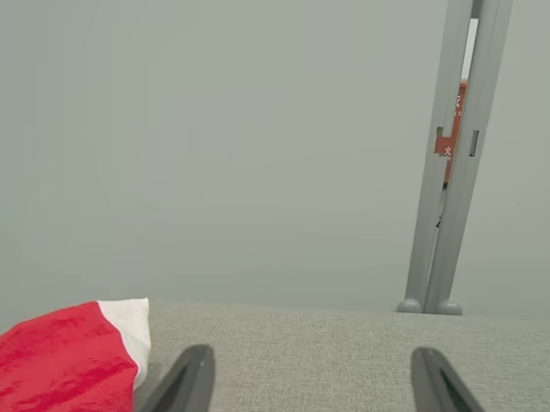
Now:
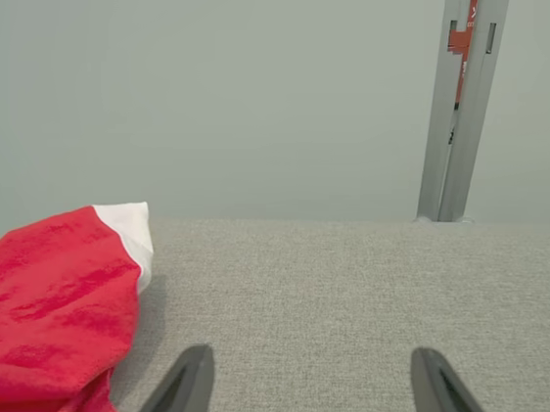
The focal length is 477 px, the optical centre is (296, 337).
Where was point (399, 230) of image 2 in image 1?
[383, 324]
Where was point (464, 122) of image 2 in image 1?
[450, 213]
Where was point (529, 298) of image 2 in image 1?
[502, 401]
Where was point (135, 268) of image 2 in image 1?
[132, 366]
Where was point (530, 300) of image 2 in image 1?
[502, 403]
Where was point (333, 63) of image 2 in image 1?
[328, 158]
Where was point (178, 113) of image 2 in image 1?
[183, 195]
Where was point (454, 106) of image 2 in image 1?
[441, 197]
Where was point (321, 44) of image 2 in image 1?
[318, 142]
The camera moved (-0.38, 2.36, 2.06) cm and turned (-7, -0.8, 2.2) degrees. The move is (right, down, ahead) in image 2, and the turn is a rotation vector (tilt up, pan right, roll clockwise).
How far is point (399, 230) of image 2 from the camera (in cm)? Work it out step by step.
Match in image 1: (383, 324)
Lens distortion: small
With the camera's turn undone = (383, 324) rotated by (7, 0.8, -2.2) degrees = (389, 262)
Disparity in y = 262 - 230 = 32 px
Pixels from centre = 262 - 337 = -75 px
Depth = (focal length × move down - pixels from centre × move ahead) / disparity = (477 × 2.36 - (-75) × 2.06) / 32 = (1125.72 - (-154.5)) / 32 = 1280.22 / 32 = 40.0 cm
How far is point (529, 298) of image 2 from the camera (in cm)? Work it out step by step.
Match in image 1: (502, 401)
Lens distortion: small
With the camera's turn undone = (502, 401) rotated by (7, 0.8, -2.2) degrees = (509, 335)
Disparity in y = 335 - 298 = 37 px
Pixels from centre = 335 - 337 = -2 px
Depth = (focal length × move down - pixels from centre × move ahead) / disparity = (477 × 2.36 - (-2) × 2.06) / 37 = (1125.72 - (-4.12)) / 37 = 1129.84 / 37 = 30.5 cm
